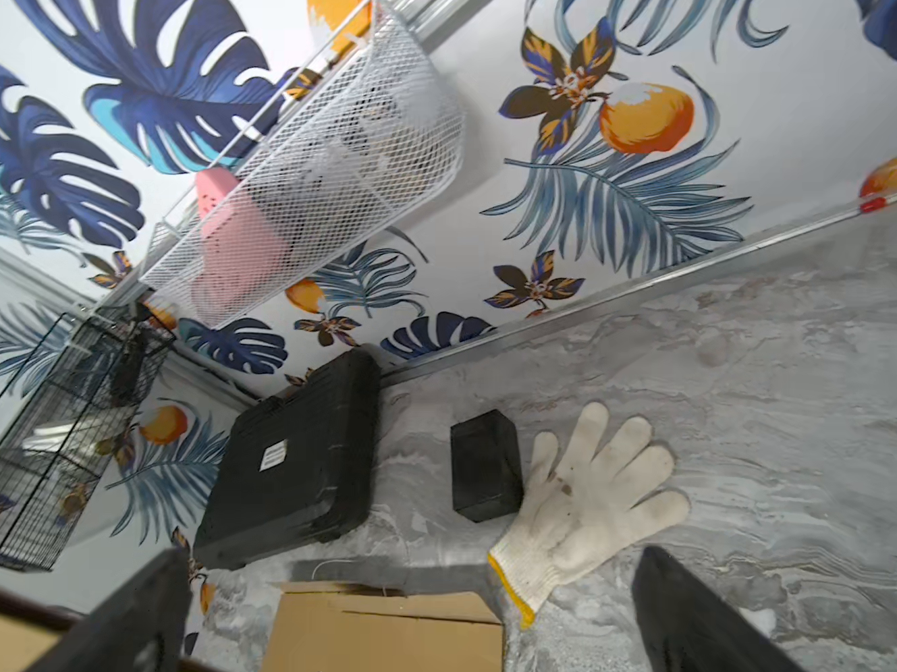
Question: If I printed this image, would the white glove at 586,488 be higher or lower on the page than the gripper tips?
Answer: higher

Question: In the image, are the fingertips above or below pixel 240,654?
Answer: above

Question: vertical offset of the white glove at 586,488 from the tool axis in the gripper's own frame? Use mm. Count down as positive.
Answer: 269

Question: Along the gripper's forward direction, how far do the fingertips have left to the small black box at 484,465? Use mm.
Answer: 332

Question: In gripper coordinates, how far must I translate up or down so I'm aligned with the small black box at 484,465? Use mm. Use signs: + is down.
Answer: 285

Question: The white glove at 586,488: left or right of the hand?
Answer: right

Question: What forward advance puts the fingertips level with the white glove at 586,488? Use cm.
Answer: 28.4

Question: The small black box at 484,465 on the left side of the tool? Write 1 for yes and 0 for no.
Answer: 0

